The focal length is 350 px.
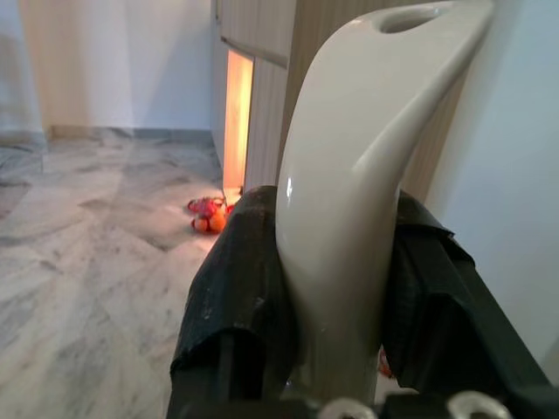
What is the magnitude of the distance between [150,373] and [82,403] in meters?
0.156

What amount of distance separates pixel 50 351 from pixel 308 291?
1127 millimetres

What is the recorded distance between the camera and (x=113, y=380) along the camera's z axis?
0.882 meters

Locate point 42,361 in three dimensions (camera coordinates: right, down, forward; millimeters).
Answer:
(-607, 401, 902)

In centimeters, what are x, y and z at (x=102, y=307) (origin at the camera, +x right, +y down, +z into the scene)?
(-54.7, 31.7, 108.8)

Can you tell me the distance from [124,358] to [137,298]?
23.3 cm

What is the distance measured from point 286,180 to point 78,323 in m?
1.177

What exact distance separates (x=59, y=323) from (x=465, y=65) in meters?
1.218

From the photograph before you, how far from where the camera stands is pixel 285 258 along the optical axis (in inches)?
2.46

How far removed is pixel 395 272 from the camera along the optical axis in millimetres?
64

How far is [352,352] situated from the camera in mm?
67

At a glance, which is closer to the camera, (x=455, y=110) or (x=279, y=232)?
(x=279, y=232)

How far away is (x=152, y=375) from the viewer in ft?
2.960

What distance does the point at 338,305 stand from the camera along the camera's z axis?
2.42 inches

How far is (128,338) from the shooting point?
0.995m

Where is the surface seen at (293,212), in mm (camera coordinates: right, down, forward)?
(2, 1, 60)

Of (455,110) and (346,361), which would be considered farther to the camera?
(455,110)

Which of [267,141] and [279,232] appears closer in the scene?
[279,232]

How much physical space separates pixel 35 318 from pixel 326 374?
1.227 meters

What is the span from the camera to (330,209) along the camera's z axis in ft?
0.186

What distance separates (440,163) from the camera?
0.902 m

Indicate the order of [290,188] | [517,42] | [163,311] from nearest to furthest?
[290,188] → [517,42] → [163,311]

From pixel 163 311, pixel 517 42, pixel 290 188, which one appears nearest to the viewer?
pixel 290 188
